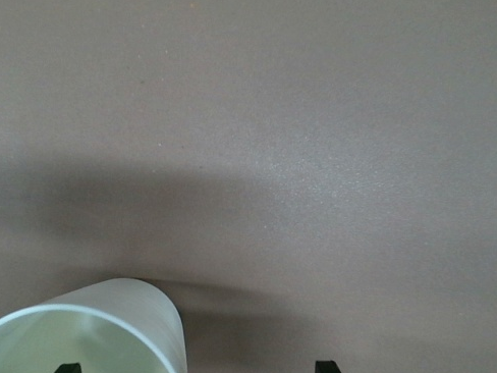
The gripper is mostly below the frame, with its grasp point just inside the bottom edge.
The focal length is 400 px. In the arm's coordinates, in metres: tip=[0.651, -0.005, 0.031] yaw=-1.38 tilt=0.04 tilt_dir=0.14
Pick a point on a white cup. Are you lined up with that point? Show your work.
White cup: at (80, 324)
Spot straight below the gripper: (198, 367)
Error right in the image ≈ -0.061 m
Error up in the image ≈ 0.008 m
Image right, in the arm's axes = (cos(yaw), sin(yaw)) = (cos(-1.38), sin(-1.38)) = (0.190, -0.982)
Image up, in the arm's axes = (-sin(yaw), cos(yaw)) = (0.982, 0.190)
Move = error right × image right + error up × image up = -0.061 × (0.190, -0.982) + 0.008 × (0.982, 0.190) = (-0.004, 0.061) m
New position = tip + move = (0.651, -0.005) + (-0.004, 0.061) = (0.647, 0.056) m
Distance to move = √((-0.004)² + 0.061²) = 0.061 m
Lined up (within 0.02 m)? 0.061 ≥ 0.02, so no
